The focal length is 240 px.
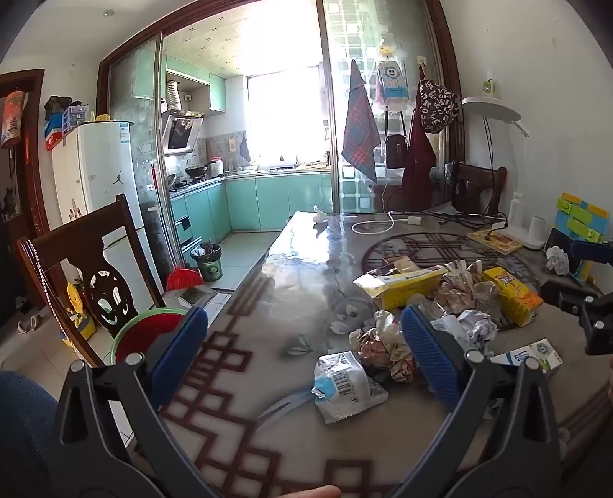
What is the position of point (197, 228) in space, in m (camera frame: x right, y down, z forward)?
(-1.141, -0.123, 2.315)

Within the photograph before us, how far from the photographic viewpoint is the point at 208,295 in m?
1.715

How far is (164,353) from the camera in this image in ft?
0.226

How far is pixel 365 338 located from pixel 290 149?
3.161 meters

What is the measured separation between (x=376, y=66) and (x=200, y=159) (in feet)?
9.414

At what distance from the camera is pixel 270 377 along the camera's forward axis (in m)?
0.243

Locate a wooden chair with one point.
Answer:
(92, 268)

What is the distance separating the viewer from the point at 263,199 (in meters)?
2.895

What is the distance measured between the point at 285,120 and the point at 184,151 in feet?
4.690

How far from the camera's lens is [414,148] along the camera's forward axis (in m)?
1.061

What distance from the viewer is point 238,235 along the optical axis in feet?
9.894

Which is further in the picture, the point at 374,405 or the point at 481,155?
the point at 481,155

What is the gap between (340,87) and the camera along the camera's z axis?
1.121 meters

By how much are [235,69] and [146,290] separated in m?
2.948

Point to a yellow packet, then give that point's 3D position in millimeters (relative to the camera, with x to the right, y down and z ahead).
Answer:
(402, 287), at (144, 70, 324)

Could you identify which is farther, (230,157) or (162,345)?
(230,157)

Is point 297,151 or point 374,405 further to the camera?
point 297,151

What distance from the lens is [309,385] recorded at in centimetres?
22.9

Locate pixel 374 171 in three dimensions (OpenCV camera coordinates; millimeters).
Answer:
(371, -372, 1204)

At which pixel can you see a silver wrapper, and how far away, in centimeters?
[345, 383], 19.7 centimeters
